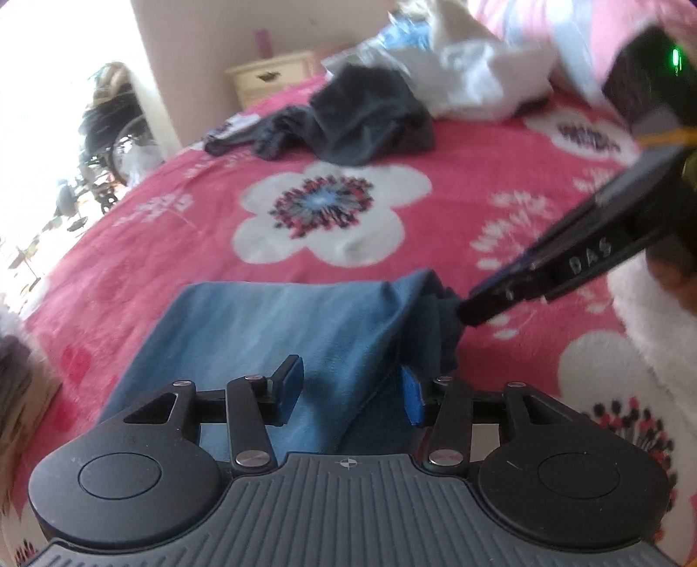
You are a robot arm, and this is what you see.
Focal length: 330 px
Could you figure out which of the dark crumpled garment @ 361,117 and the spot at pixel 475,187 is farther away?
the dark crumpled garment @ 361,117

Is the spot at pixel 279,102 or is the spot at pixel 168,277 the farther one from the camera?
the spot at pixel 279,102

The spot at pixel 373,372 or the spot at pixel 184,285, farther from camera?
the spot at pixel 184,285

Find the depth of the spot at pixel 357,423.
about 5.7in

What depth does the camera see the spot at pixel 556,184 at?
about 13.7in

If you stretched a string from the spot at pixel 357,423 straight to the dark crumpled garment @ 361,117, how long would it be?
about 18.2in

